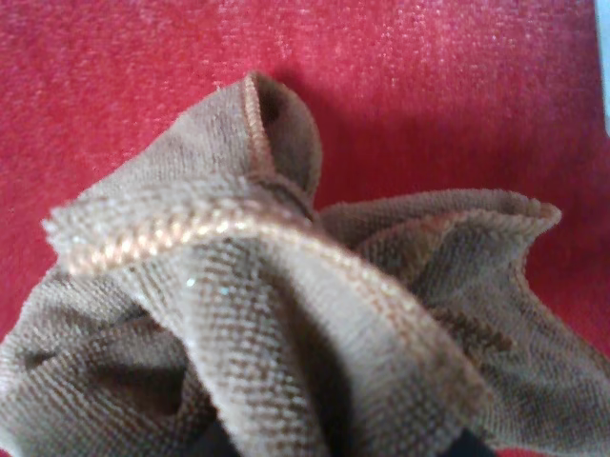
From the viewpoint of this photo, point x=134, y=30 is 7.3 inches away.
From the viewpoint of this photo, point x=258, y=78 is 7.3 inches away.
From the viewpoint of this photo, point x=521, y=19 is 7.2 inches away.
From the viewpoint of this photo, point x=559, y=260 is 9.0 inches away.
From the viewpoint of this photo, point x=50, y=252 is 8.9 inches away.
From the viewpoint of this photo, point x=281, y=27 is 7.3 inches away.
